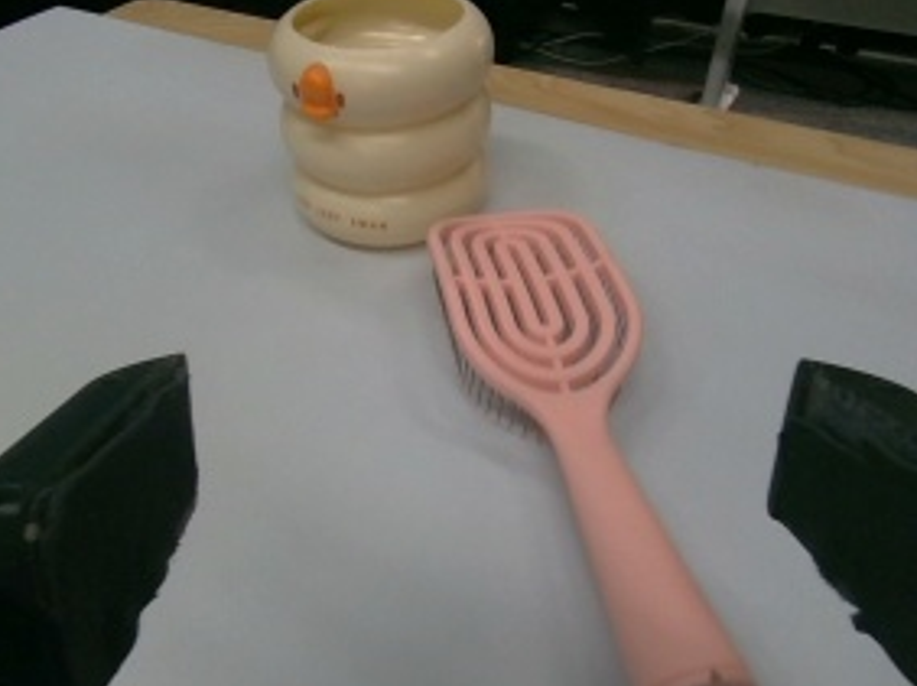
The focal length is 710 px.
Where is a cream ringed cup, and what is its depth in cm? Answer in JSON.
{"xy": [385, 105], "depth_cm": 29.5}
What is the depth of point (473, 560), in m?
0.234
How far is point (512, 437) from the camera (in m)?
0.269
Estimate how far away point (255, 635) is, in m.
0.219
